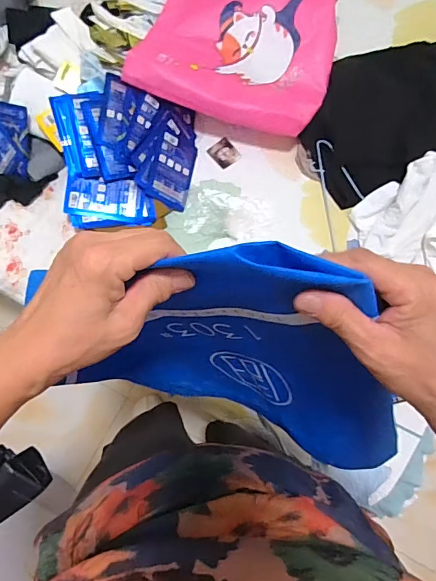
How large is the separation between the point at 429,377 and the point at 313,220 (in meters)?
0.78

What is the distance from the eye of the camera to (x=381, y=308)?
28.5cm

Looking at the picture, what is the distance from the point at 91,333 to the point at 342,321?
6.32 inches

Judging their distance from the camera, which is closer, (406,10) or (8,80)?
(8,80)

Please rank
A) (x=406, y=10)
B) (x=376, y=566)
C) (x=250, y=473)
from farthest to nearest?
(x=406, y=10)
(x=250, y=473)
(x=376, y=566)

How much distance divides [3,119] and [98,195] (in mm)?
261

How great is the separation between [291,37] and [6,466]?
108.3 centimetres

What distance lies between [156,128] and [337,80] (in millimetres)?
445

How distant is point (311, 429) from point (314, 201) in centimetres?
62.5

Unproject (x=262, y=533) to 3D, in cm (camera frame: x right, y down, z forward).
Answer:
(3.4, 18.7, 32.4)

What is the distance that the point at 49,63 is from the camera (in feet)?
2.96

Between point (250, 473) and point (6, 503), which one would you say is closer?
point (6, 503)

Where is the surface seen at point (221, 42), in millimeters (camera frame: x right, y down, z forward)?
(6, -588, 1027)

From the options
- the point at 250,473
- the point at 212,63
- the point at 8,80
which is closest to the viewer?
the point at 250,473

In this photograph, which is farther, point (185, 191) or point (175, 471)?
point (185, 191)

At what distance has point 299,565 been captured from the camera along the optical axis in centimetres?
25.1

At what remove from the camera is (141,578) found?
225mm

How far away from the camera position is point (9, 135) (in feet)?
2.98

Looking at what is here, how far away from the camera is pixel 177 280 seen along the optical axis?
288 millimetres

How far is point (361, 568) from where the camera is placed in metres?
0.26

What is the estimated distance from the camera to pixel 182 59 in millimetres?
980

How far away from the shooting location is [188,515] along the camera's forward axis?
339mm

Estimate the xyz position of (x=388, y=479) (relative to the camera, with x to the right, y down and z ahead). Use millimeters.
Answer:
(356, 399, 900)
